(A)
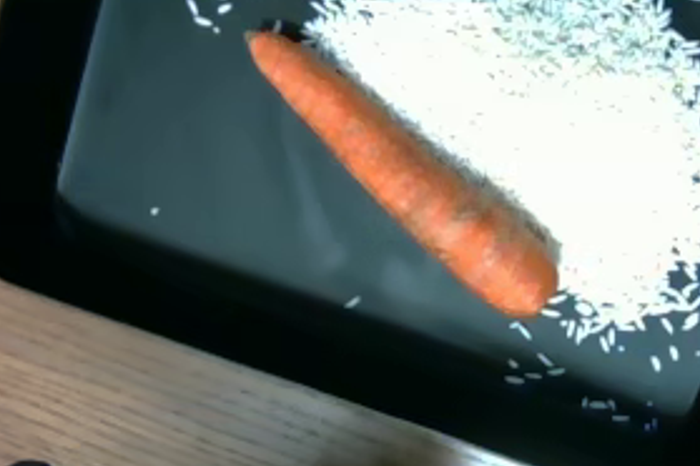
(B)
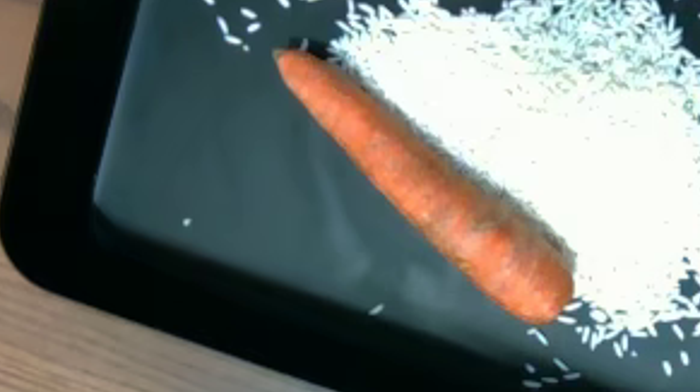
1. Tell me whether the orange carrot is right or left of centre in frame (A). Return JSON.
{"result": "right"}
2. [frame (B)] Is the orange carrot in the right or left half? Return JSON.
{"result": "right"}
